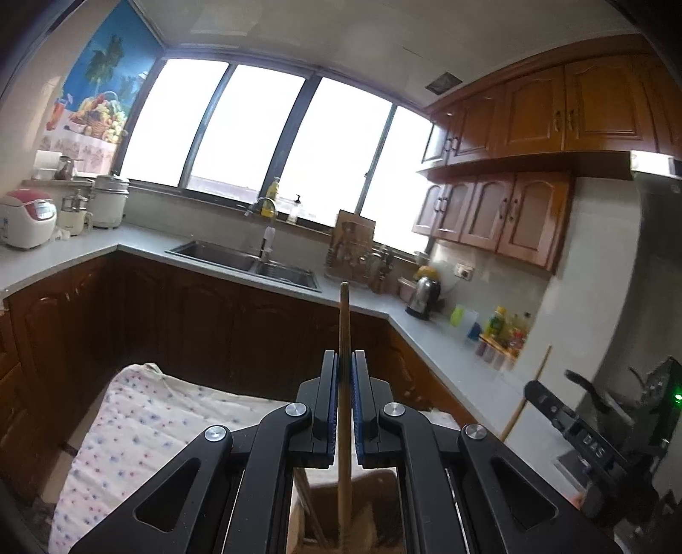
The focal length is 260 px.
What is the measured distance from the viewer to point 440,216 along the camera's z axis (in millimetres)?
1523

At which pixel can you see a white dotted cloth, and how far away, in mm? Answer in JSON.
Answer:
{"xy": [141, 426], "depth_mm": 287}

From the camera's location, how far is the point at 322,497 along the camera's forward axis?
19.7cm

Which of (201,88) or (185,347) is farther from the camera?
(201,88)

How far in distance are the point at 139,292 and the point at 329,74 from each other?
6.264ft

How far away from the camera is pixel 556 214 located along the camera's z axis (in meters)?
0.730

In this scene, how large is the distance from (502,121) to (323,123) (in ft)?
4.055

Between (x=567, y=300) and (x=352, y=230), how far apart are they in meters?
1.208

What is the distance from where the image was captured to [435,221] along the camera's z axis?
5.176ft

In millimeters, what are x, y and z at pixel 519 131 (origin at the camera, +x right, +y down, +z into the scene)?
(775, -711, 808)

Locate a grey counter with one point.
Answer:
[64, 256]

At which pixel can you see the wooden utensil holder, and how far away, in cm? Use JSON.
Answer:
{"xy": [362, 503], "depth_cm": 21.0}

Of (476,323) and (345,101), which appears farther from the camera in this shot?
(345,101)

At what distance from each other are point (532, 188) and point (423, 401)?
0.999 metres

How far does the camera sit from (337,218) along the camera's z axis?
1.566 m

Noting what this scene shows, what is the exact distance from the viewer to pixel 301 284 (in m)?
1.321

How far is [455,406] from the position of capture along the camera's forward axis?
2.357 feet

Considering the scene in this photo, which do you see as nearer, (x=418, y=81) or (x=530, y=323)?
(x=530, y=323)

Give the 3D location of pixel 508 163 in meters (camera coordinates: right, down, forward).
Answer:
(0.753, -0.592, 0.934)

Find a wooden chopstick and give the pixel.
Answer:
[343,324]

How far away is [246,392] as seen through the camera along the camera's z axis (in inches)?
49.77

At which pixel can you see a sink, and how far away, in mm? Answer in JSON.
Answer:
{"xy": [247, 260], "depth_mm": 1443}
